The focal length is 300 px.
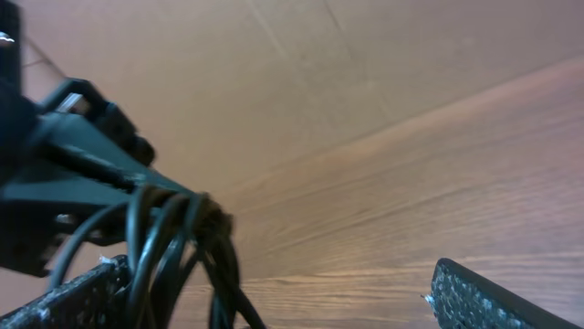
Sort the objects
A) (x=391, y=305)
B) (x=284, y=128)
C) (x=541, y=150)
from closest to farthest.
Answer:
(x=391, y=305) → (x=541, y=150) → (x=284, y=128)

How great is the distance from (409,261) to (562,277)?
0.152 meters

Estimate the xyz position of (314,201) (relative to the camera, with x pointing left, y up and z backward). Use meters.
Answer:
(-0.053, -0.082, -0.630)

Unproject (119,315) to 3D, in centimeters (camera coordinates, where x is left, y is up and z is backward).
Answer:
(4.8, -4.3, -8.2)

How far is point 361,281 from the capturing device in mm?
411

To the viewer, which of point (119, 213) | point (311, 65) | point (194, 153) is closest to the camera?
point (119, 213)

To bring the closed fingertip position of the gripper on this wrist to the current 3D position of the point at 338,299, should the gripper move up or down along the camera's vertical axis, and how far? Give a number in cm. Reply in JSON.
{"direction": "down", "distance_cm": 15.5}

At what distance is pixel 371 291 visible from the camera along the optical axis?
0.389 meters

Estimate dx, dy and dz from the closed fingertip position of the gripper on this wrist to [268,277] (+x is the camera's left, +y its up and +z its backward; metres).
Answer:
(0.037, -0.170, -0.435)

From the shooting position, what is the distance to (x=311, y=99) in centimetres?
71.2

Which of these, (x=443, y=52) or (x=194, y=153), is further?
(x=194, y=153)

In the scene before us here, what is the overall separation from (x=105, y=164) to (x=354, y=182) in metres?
0.508

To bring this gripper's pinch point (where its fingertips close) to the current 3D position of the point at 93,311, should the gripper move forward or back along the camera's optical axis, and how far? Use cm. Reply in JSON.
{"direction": "back", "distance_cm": 2.4}

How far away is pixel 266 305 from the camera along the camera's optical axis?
18.91 inches

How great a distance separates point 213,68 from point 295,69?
215mm

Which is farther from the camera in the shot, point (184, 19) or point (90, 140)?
point (184, 19)

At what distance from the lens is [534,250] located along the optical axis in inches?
12.40

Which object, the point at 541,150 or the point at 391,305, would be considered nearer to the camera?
the point at 391,305

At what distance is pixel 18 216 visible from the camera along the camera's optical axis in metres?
0.134

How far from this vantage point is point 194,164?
0.990m

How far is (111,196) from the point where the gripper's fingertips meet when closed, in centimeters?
9.2

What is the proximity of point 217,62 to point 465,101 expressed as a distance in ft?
1.848

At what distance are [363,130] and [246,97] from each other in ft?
1.009

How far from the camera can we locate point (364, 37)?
0.593 metres

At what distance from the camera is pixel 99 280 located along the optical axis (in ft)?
0.239

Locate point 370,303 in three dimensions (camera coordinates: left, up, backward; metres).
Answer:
(-0.105, -0.181, -0.378)

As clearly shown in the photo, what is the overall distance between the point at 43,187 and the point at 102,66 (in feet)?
2.945
